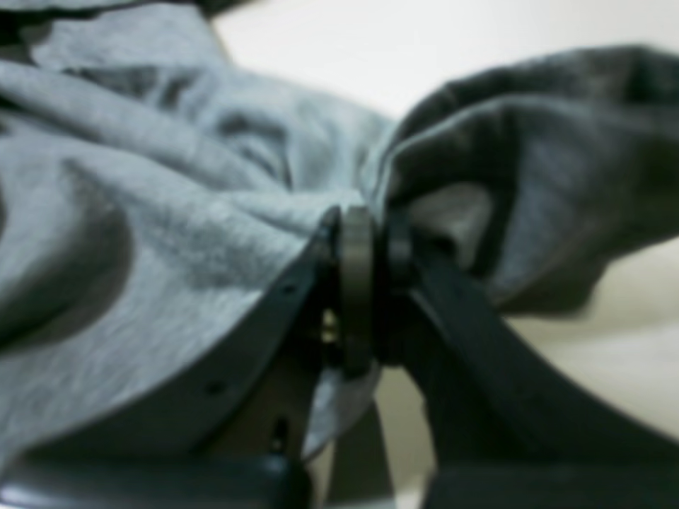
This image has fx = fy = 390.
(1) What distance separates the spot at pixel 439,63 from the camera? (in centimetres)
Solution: Around 16.4 centimetres
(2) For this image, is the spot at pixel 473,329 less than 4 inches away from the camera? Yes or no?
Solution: Yes
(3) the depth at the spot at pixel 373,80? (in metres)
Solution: Around 0.174 metres
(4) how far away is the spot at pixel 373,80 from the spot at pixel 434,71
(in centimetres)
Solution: Around 2.7 centimetres
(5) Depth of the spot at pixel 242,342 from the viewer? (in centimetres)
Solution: Around 6.9 centimetres
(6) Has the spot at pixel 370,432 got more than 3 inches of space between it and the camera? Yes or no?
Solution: Yes
